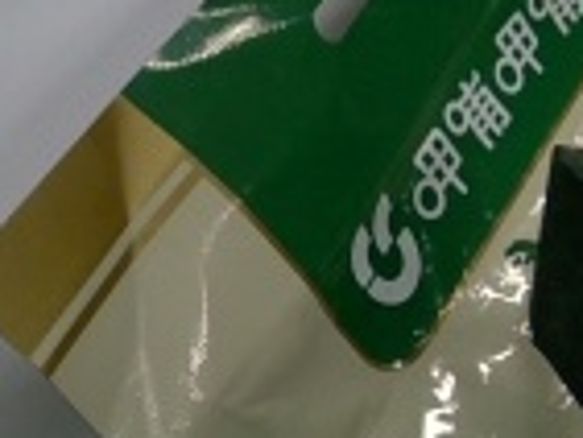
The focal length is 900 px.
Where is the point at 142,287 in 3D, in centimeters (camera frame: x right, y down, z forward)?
(-1.6, 0.7, 9.7)

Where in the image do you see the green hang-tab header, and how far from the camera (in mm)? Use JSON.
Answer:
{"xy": [390, 138], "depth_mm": 117}

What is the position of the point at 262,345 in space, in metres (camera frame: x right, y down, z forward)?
(-0.004, 0.014, 0.105)

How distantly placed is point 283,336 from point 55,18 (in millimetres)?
64

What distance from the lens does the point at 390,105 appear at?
4.64 inches

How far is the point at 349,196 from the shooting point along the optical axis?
113 millimetres

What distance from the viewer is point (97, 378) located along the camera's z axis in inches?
3.64

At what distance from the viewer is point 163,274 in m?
0.10

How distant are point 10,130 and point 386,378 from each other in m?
0.06

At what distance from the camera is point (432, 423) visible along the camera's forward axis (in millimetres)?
118

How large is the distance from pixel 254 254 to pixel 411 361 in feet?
0.10

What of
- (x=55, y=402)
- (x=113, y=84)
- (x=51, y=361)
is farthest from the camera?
(x=113, y=84)

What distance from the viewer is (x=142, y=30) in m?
0.14

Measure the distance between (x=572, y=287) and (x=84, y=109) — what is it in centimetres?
7.1

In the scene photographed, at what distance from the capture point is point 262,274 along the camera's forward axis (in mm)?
105

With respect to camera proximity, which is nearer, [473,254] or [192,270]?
[192,270]

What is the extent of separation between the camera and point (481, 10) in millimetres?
127

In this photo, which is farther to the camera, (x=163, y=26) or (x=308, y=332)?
(x=163, y=26)
